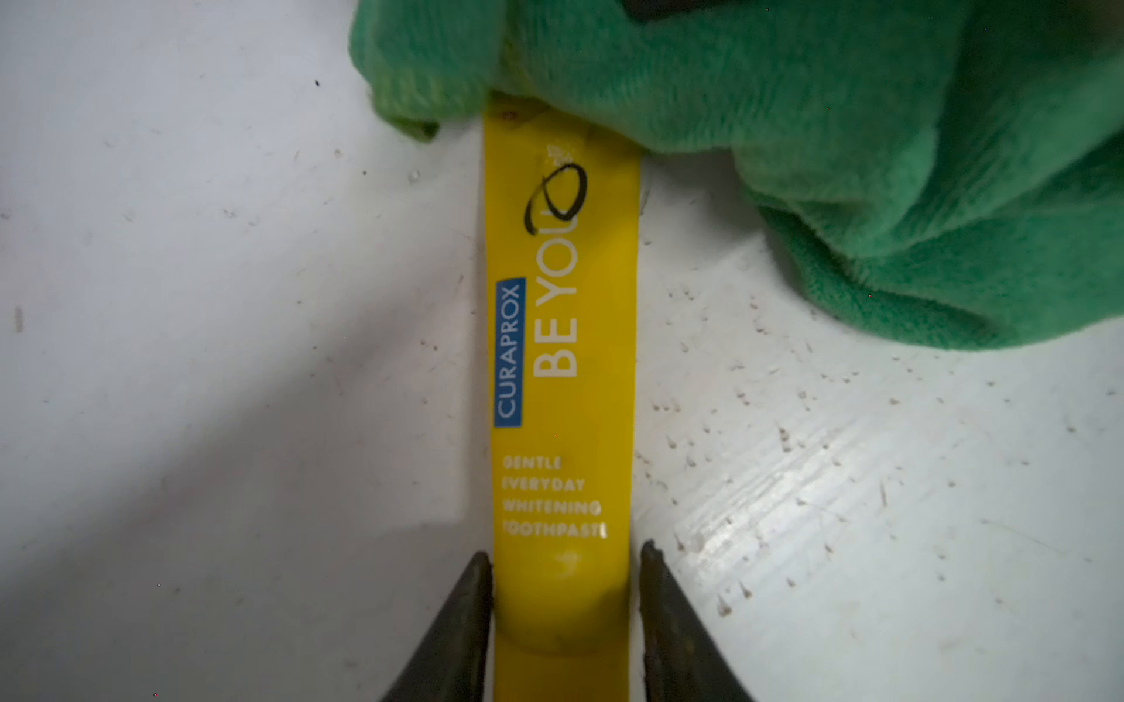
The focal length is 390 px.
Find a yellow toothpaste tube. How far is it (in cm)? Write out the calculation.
Pixel: (559, 167)
Endpoints: (492, 399), (633, 399)
Apparent size = 633 - 492 = 141 px
Actual size ~ 3.2 cm
Distance from the camera = focal length * actual size / apparent size = 390 * 3.2 / 141 = 8.9 cm
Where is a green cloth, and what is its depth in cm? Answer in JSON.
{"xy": [919, 125], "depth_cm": 5.5}
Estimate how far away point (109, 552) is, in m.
0.106
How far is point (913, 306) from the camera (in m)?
0.091
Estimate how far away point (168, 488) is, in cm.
10.7
